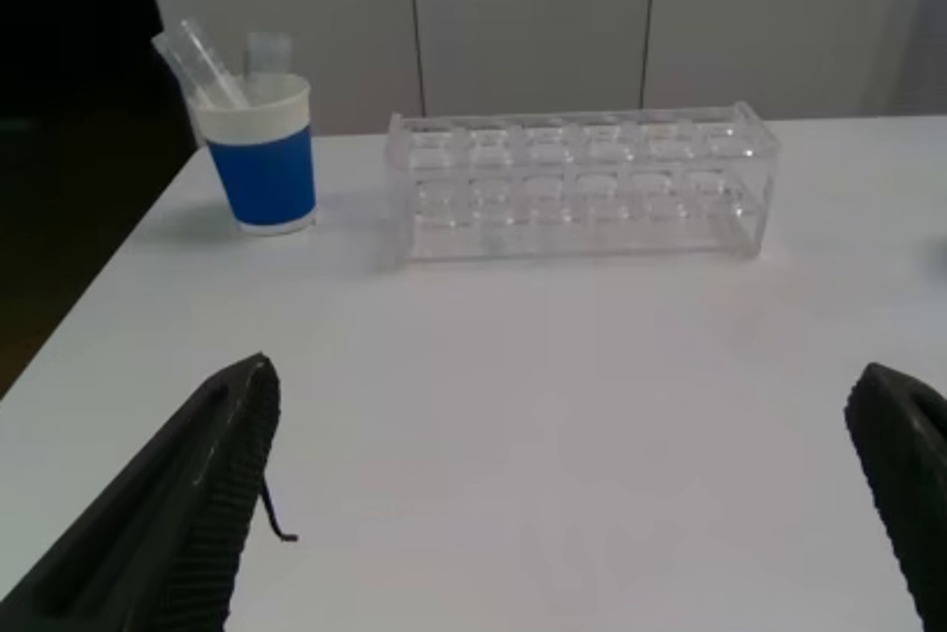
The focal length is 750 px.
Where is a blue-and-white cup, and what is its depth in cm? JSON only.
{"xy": [256, 135], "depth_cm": 48.1}
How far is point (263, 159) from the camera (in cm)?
49.2
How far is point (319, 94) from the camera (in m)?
1.306
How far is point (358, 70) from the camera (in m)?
1.300
